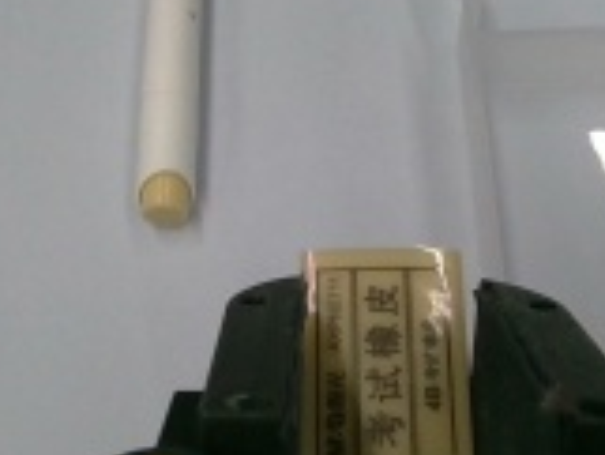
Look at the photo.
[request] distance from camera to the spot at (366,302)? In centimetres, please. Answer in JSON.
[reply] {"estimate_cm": 8.9}
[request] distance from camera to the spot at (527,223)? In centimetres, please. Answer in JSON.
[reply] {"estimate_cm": 17.8}
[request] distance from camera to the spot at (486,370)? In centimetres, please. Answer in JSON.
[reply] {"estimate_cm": 8.3}
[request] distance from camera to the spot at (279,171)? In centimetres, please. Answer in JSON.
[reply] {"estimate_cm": 18.8}
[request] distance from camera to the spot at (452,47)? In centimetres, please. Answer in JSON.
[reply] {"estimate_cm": 20.1}
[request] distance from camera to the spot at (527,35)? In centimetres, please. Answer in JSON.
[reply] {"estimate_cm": 19.1}
